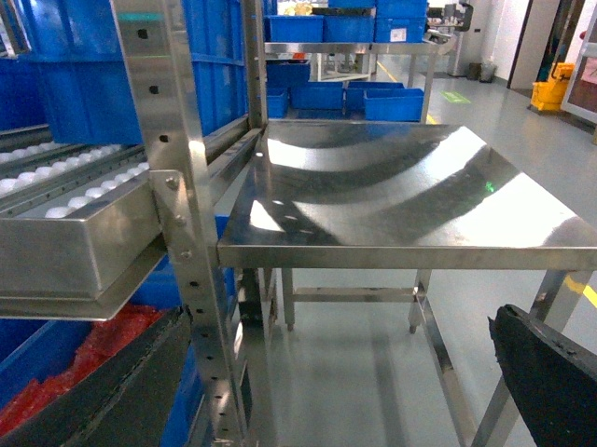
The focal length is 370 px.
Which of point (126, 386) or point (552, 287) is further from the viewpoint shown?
point (552, 287)

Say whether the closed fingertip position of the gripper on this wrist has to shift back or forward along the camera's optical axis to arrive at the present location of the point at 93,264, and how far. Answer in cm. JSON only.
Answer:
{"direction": "forward", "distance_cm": 21.4}

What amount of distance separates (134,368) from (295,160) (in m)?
0.751

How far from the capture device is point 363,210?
0.599 metres

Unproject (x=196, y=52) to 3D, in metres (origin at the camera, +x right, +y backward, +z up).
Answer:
(-0.215, -0.740, 0.356)

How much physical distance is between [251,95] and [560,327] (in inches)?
33.39

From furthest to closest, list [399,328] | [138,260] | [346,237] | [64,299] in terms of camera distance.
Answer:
[399,328] → [346,237] → [138,260] → [64,299]

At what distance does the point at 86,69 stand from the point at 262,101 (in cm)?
42.3

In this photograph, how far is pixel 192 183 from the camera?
0.417 m

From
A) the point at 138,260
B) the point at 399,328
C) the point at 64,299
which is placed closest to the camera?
the point at 64,299

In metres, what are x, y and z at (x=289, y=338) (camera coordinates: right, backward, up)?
(-0.057, -1.404, -0.402)

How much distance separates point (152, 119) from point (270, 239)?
218mm

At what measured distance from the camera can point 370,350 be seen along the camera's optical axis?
1354 millimetres

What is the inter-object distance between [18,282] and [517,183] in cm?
74.8

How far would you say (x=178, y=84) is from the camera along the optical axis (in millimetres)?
364

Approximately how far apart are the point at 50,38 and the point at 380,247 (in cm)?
72.2

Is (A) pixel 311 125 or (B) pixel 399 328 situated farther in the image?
(B) pixel 399 328

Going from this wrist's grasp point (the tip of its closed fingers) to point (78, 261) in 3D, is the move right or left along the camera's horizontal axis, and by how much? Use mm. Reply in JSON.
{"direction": "left", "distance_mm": 197}

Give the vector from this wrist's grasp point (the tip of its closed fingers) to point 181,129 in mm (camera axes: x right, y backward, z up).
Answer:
(-136, -284, 128)

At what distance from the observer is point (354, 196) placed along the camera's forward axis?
25.43 inches

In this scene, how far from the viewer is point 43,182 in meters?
0.553

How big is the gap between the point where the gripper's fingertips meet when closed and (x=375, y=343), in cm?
136.0

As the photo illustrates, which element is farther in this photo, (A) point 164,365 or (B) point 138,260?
(B) point 138,260

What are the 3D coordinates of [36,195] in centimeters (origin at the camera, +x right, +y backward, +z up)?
(-38.8, -54.0, 5.3)

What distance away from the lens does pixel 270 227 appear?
55.2 centimetres

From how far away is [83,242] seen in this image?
12.01 inches

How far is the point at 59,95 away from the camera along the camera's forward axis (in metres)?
0.738
